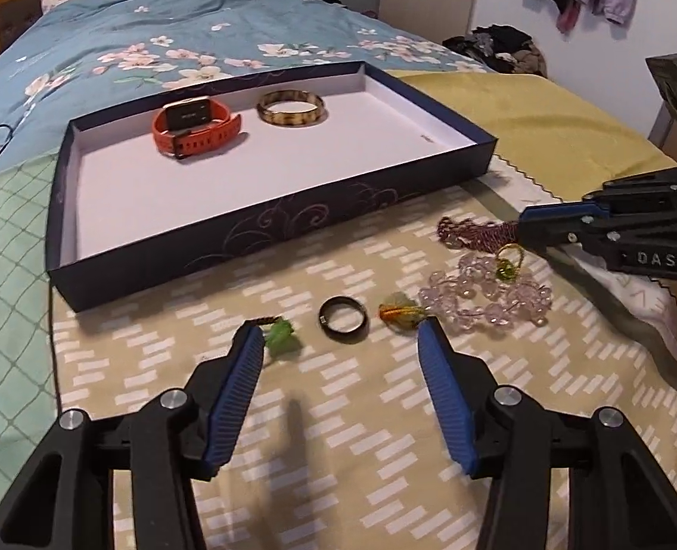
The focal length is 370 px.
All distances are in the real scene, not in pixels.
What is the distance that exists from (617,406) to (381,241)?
164mm

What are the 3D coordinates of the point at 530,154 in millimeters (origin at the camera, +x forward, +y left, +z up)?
(298, -181, 109)

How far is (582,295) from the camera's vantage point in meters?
0.189

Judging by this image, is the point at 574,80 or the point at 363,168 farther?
the point at 574,80

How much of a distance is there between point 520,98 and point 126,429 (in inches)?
20.12

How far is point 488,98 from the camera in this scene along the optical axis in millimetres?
382

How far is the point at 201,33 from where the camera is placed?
0.813 meters

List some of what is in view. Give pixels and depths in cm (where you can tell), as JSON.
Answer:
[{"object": "orange watch", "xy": [195, 126]}, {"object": "green ring", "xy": [280, 333]}, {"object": "clear bead bracelet", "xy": [485, 293]}, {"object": "tortoiseshell bangle", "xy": [291, 110]}, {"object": "patterned bedspread", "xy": [337, 445], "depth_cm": 13.2}, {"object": "dark blue box lid", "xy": [271, 224], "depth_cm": 18.6}]

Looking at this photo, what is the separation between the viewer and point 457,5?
1626 millimetres

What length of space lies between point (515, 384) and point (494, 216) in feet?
0.406

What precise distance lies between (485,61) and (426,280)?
1664 millimetres

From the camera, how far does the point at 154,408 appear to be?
73mm

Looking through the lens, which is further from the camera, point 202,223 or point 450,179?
point 450,179

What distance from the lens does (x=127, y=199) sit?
21.3 centimetres

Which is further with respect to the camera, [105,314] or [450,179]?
[450,179]

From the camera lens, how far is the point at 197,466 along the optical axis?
0.214 feet

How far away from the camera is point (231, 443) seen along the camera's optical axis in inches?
3.17

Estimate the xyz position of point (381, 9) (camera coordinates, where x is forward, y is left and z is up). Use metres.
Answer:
(2.193, -0.319, 1.950)
